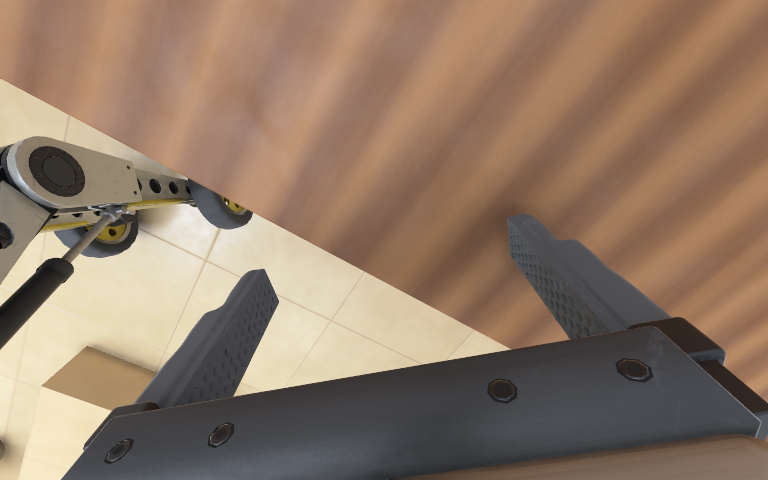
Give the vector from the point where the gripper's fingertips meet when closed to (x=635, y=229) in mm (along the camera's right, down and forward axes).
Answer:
(121, -15, 8)

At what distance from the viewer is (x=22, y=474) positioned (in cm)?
123.7

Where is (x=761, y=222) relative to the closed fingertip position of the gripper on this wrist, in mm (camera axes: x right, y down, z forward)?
(180, -18, 6)

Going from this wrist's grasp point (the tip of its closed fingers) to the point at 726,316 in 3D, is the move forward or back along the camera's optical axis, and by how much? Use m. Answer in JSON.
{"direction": "forward", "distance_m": 0.030}

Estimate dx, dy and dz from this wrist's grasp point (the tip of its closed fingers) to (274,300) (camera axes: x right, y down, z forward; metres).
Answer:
(-0.052, 0.018, 0.003)

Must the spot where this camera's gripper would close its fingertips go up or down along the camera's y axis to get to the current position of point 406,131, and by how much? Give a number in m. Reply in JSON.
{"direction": "up", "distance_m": 0.056}

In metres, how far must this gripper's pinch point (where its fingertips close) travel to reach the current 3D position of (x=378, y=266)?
0.018

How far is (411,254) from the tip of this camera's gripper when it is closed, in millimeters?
20

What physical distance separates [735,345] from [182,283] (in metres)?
1.251

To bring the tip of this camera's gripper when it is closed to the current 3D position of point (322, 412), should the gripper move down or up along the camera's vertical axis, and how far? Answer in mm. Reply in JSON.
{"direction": "down", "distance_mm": 21}

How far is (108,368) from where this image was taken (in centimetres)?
118.2

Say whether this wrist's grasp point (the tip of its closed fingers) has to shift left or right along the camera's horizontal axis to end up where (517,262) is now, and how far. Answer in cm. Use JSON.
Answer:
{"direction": "right", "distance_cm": 5.6}

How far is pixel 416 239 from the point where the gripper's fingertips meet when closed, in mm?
21

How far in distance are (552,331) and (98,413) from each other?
147.4 cm

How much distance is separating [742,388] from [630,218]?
119 millimetres

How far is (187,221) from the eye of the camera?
0.995 m

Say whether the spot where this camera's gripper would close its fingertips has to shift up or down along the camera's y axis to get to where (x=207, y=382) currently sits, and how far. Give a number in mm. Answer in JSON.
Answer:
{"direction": "down", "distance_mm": 34}

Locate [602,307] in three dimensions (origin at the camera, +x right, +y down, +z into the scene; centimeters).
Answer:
(5.5, 1.7, 8.4)

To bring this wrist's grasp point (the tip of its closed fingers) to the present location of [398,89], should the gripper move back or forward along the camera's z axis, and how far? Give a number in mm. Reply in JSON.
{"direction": "back", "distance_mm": 18}

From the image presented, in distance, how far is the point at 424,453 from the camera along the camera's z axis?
1.92 inches
